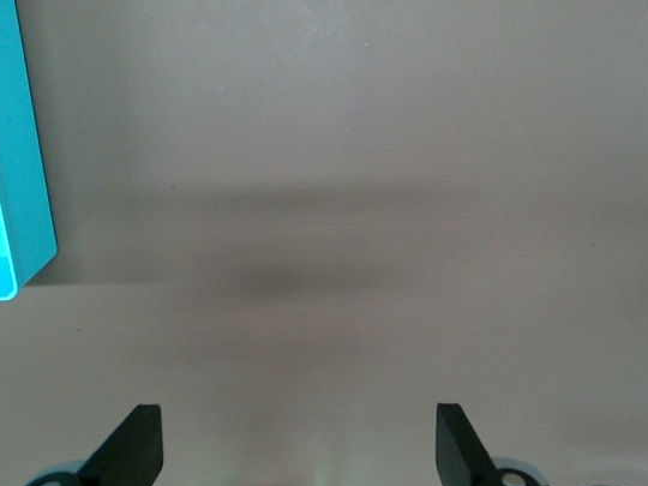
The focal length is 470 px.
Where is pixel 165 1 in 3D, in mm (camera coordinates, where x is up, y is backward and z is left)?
(250, -476, 164)

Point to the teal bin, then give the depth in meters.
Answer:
[27, 159], 0.484 meters

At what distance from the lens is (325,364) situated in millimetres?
624

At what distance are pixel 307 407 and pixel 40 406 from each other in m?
0.357

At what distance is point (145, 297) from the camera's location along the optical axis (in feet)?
1.904

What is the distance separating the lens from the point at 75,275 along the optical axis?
0.567 metres

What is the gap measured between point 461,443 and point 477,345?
1.766ft

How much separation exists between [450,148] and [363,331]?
0.257 metres

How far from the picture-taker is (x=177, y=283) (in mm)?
576

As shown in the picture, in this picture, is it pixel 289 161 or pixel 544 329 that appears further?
pixel 544 329

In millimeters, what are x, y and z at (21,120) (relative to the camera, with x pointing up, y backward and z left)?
(125, -474, 310)

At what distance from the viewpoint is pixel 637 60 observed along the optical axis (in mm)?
518

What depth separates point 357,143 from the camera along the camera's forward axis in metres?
0.533

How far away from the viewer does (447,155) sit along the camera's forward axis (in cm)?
54.2

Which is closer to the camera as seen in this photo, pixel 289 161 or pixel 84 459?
pixel 289 161

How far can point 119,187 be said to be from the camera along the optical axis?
535 millimetres

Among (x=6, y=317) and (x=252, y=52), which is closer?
(x=252, y=52)

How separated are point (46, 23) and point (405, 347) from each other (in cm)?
55.9
